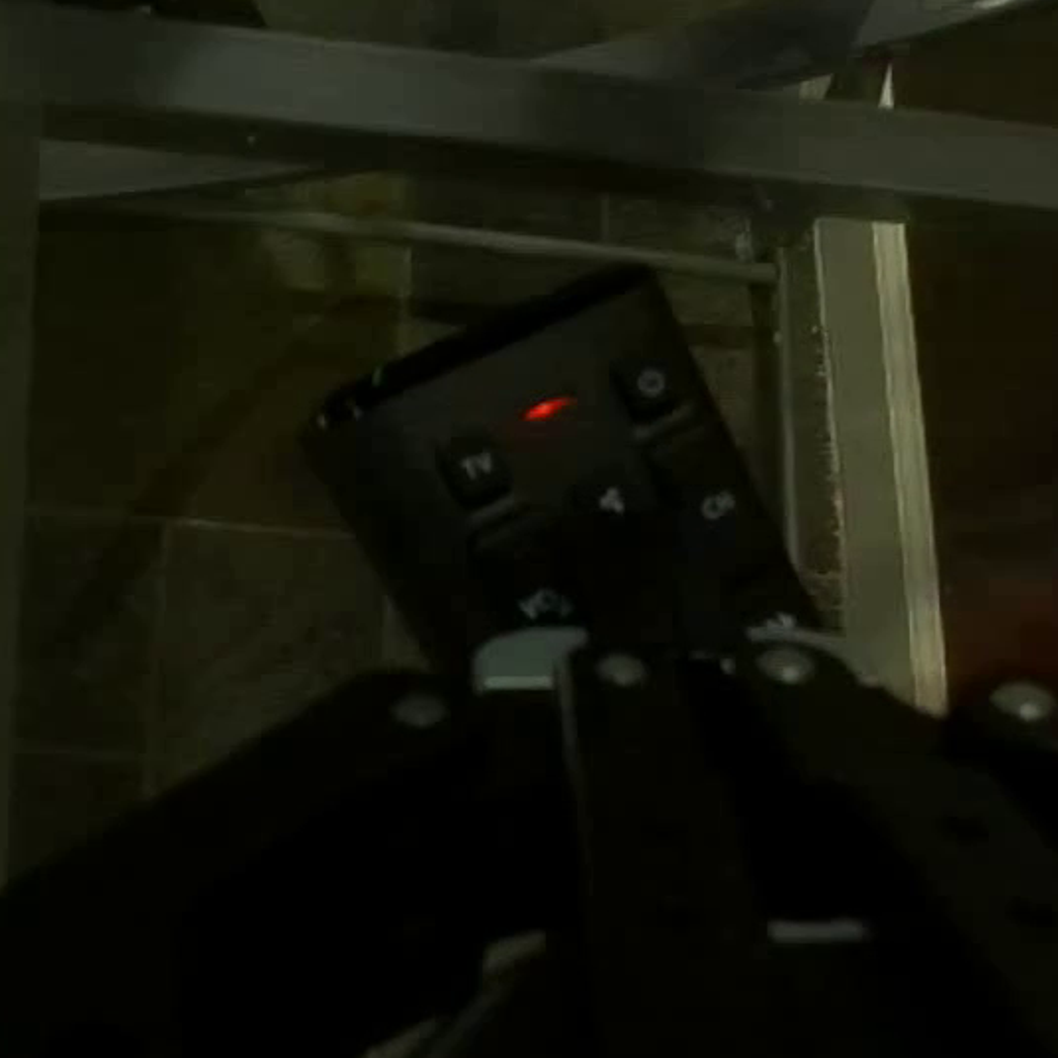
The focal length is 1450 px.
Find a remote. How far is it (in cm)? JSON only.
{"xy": [544, 445], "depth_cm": 17.7}
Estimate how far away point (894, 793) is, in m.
0.102
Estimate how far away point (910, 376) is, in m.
0.970
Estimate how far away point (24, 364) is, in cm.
20.7
